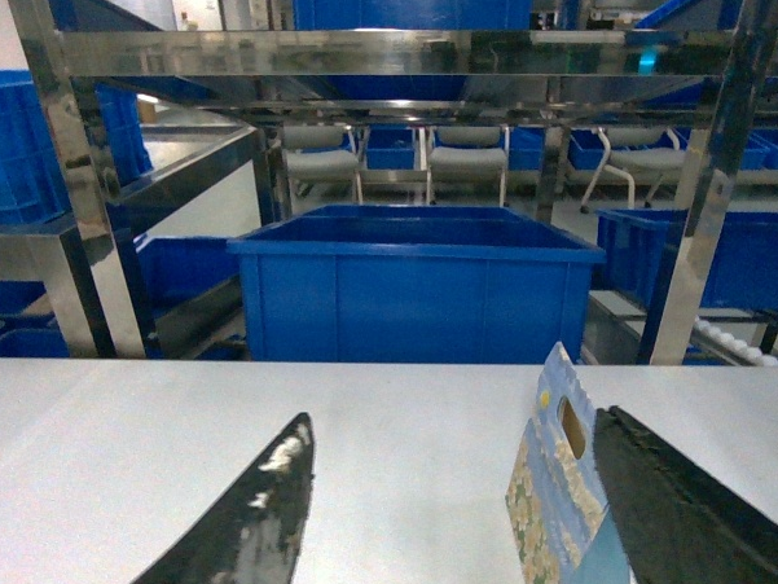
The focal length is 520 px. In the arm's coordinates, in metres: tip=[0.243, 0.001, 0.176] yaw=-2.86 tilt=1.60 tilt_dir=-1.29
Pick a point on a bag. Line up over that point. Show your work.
Bag: at (574, 562)
Going straight down, the gripper lands: below the image
Offset right in the image ≈ 0.083 m
Offset up in the image ≈ 0.112 m
Image right, in the arm's axes = (cos(yaw), sin(yaw)) = (cos(-2.86), sin(-2.86)) = (-0.961, -0.278)
Image up, in the arm's axes = (-sin(yaw), cos(yaw)) = (0.278, -0.961)
Move = offset right * image right + offset up * image up = 0.083 * (-0.961, -0.278) + 0.112 * (0.278, -0.961) = (-0.049, -0.131) m
New position = tip + move = (0.243, 0.001) + (-0.049, -0.131) = (0.194, -0.130) m
Distance to move = sqrt((-0.049)^2 + (-0.131)^2) = 0.140 m
Already lined up (within 0.02 m)? 0.140 >= 0.02, so no
